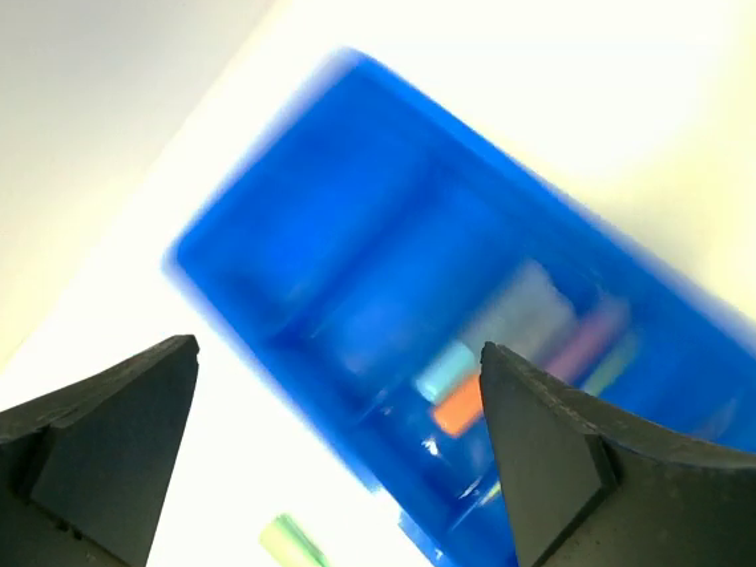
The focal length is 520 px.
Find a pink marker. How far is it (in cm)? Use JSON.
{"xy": [597, 329], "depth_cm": 33.4}
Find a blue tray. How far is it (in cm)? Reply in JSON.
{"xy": [396, 262], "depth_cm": 40.5}
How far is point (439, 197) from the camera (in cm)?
40.7
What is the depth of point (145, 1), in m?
0.357
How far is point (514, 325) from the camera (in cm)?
36.0
